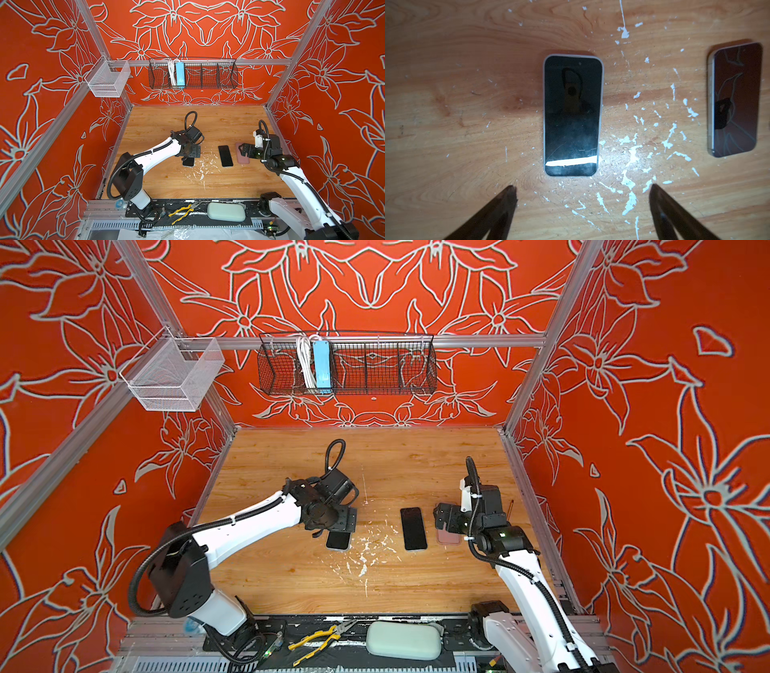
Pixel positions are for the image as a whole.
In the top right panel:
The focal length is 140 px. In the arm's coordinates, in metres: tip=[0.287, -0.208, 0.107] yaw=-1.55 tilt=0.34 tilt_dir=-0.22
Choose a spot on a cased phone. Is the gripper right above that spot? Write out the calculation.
Cased phone: pixel (571, 115)
Spot straight below the gripper: (573, 147)
Offset right in the image ≈ -0.003 m
Offset up in the image ≈ 0.039 m
Image right, in the arm's axes = (cos(yaw), sin(yaw)) = (cos(-1.55), sin(-1.55)) = (0.021, -1.000)
Image up, in the arm's axes = (-sin(yaw), cos(yaw)) = (1.000, 0.021)
Move = offset right * image right + offset up * image up = -0.003 * (0.021, -1.000) + 0.039 * (1.000, 0.021) = (0.039, 0.004) m
Goal = tip + move = (0.287, -0.208) + (0.039, 0.004) = (0.326, -0.204) m
Distance to move = sqrt(0.039^2 + 0.004^2) = 0.039 m
Lined up (within 0.02 m)? 0.039 >= 0.02, so no
